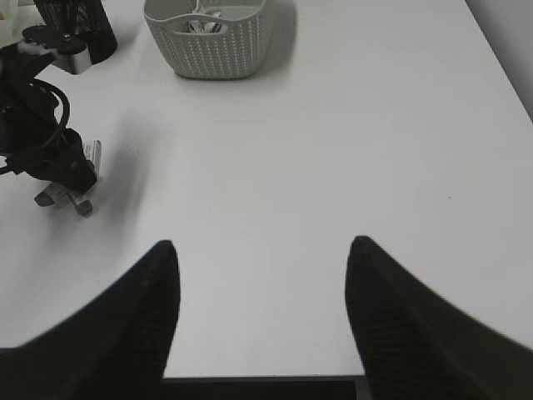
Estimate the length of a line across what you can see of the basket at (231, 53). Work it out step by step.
True span: about 13.8 cm
Edge pixels: (155, 39), (269, 39)
Apparent span = 269 - 155 = 114 px
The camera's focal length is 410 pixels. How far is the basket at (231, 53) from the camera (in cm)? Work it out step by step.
Distance = focal length * true span / apparent span = 410 * 13.8 / 114 = 49.6 cm
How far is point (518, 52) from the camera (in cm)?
50.7
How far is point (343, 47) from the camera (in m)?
0.550
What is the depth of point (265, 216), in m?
0.395
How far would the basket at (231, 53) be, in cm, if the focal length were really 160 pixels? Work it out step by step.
Distance = focal length * true span / apparent span = 160 * 13.8 / 114 = 19.4 cm
